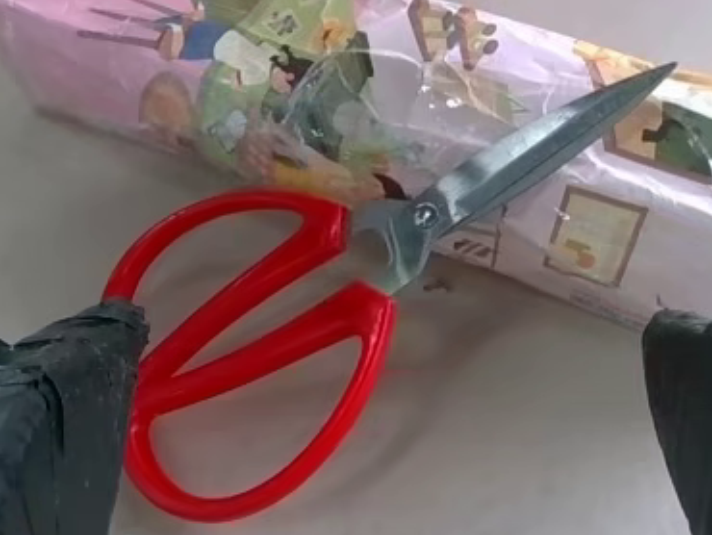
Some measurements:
how far is it the spot at pixel (403, 426) to the scissors at (283, 335)
I need it in cm. No need to be exact.
about 4 cm
Range to the spot at pixel (356, 87) in cm? No need to be exact.
about 21 cm
